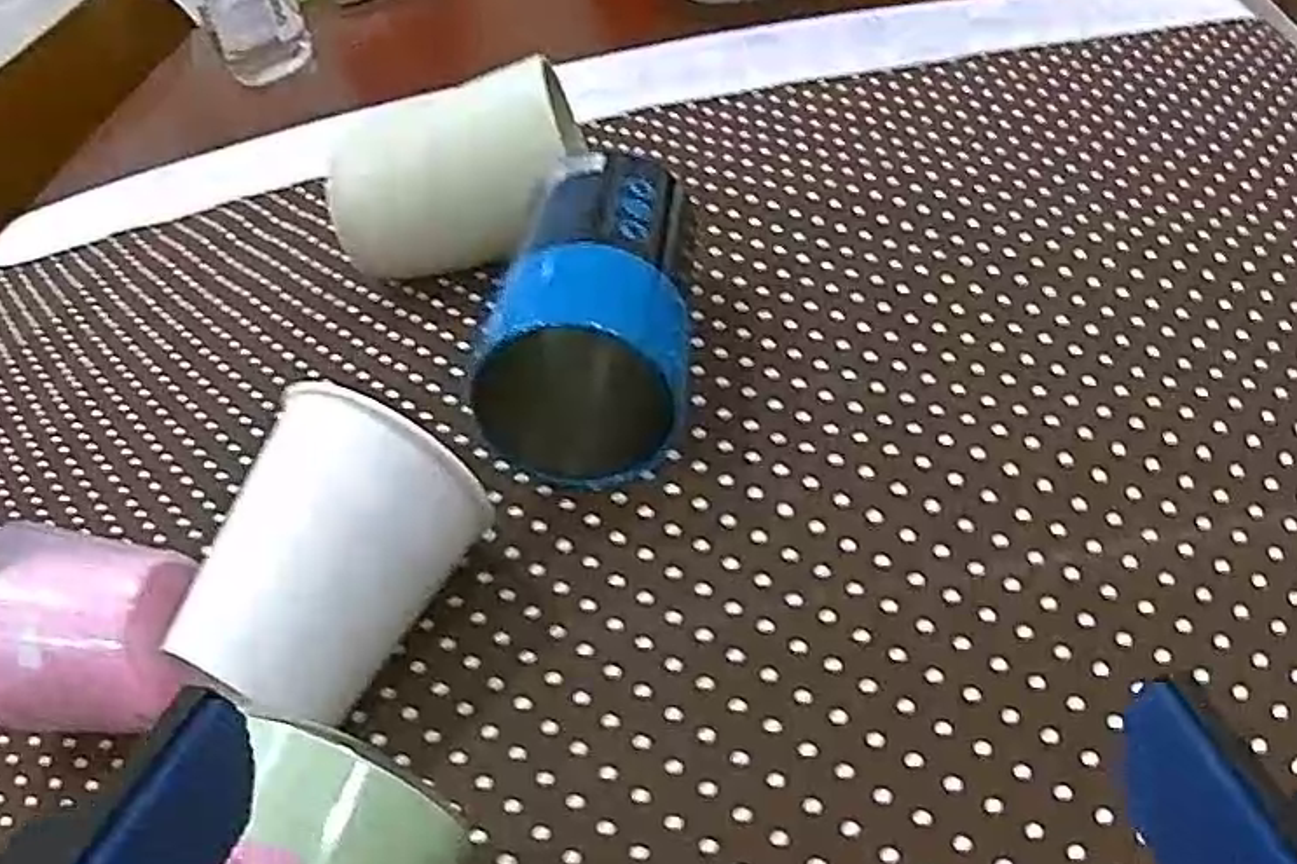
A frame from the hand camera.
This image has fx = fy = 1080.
Prompt: Ignore everything else; how wide is the blue can-shaped cup at (575, 391)? (in centimetres)
Response: Approx. 6.1 centimeters

Prompt: Find which of the white paper cup at (351, 517) and the blue can-shaped cup at (575, 391) lies farther from the camera.
Response: The blue can-shaped cup

Prompt: Looking at this photo, what's the depth of the pink cup at (61, 613)? (in centimetres)
Response: Approx. 27.4 centimeters

